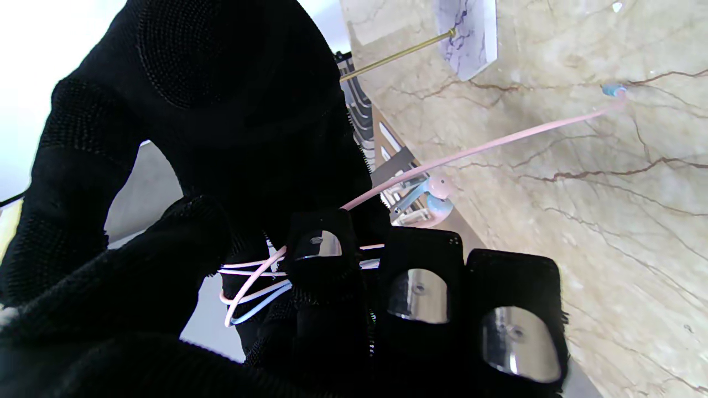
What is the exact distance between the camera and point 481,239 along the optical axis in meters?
0.482

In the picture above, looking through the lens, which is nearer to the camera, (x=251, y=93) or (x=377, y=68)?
(x=251, y=93)

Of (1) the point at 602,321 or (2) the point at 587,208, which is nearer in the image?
(2) the point at 587,208

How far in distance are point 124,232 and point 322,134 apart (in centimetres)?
81.5

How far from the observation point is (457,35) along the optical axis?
0.295m

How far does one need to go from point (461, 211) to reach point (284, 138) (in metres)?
0.440

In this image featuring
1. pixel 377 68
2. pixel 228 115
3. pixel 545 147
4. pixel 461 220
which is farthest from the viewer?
pixel 377 68

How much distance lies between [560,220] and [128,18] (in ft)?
1.124

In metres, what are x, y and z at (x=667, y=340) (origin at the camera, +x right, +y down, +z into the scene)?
(0.245, 0.100, 0.224)

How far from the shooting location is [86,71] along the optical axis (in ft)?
0.310

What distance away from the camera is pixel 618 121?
0.195 metres

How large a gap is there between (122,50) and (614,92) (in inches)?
10.24

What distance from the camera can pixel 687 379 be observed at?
8.66 inches

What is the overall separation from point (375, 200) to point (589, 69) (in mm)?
173

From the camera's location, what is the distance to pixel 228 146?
4.88 inches

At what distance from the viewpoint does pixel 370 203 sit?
0.165 meters

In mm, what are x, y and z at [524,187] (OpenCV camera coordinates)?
(189, -23, 319)

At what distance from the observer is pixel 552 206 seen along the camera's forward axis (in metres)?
0.290

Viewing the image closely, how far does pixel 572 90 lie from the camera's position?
21.7 cm

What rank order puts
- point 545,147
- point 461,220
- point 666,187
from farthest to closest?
point 461,220
point 545,147
point 666,187

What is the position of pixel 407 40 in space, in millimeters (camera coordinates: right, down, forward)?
(91, -248, 442)

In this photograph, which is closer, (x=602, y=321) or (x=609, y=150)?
(x=609, y=150)

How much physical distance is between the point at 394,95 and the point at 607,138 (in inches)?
17.42
